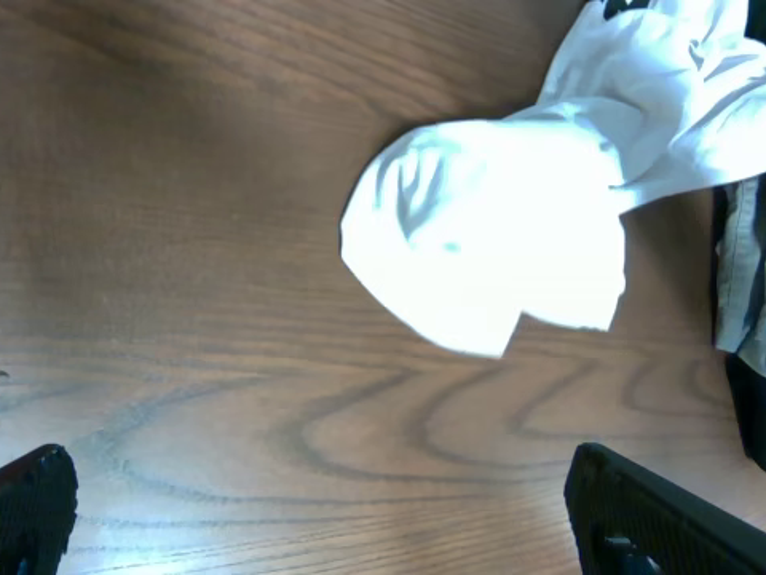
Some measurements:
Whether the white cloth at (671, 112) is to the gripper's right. Yes
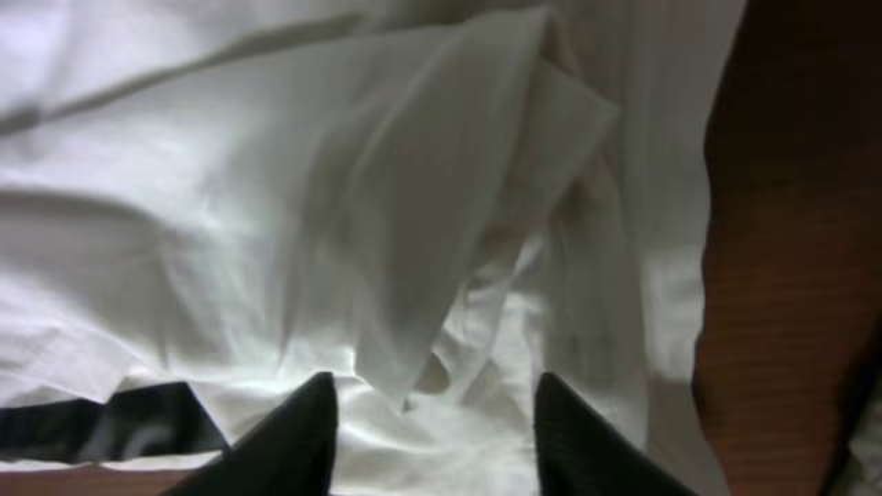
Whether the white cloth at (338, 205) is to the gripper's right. No
